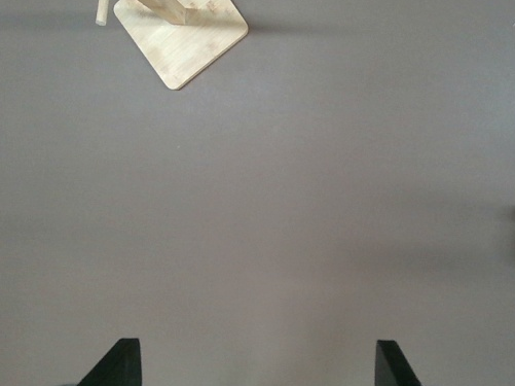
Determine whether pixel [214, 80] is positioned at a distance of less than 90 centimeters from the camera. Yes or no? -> yes
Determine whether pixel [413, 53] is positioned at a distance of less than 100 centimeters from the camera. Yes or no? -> yes
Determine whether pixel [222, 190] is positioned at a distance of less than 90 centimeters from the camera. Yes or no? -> yes
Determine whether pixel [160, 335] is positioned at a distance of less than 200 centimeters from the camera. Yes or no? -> yes
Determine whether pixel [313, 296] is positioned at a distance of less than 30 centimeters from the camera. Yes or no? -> no
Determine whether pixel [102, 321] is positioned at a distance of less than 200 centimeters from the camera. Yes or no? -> yes
